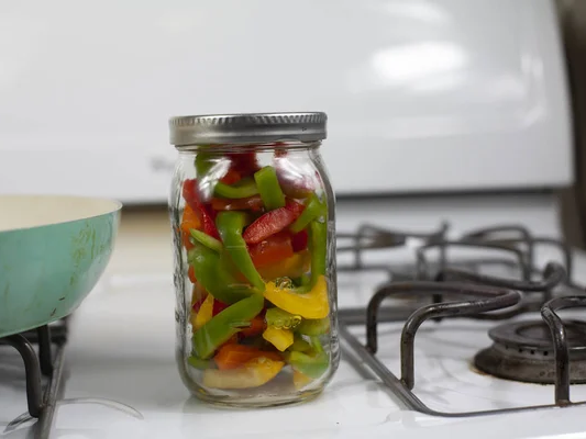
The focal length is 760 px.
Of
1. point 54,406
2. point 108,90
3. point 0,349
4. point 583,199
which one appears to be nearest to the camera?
point 54,406

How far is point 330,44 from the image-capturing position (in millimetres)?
927

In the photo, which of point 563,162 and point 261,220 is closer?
point 261,220

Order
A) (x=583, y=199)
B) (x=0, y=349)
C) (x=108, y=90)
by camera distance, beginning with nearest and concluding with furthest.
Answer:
(x=0, y=349) → (x=108, y=90) → (x=583, y=199)

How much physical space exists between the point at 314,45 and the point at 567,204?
1.59ft

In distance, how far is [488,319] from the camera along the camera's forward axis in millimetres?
646

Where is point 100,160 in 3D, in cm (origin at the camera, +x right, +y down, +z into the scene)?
(-22, -7, 87)

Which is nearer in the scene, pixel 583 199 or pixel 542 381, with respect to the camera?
pixel 542 381

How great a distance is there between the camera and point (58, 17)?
89 cm

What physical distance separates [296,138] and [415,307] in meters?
0.28

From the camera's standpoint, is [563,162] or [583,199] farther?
[583,199]

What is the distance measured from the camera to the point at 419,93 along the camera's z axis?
0.93 m

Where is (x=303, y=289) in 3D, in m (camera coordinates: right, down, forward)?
(0.01, 0.04, 0.48)

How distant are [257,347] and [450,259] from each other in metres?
0.49

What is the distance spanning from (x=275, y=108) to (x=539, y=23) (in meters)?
0.36

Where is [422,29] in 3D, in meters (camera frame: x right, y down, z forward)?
(0.16, -0.24, 0.95)

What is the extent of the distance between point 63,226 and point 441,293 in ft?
0.98

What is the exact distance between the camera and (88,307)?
76 centimetres

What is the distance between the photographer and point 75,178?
0.87 metres

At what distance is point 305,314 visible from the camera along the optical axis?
1.53ft

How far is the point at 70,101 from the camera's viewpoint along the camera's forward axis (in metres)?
0.88

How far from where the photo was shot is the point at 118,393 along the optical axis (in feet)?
1.65

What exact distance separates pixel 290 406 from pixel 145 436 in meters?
0.09
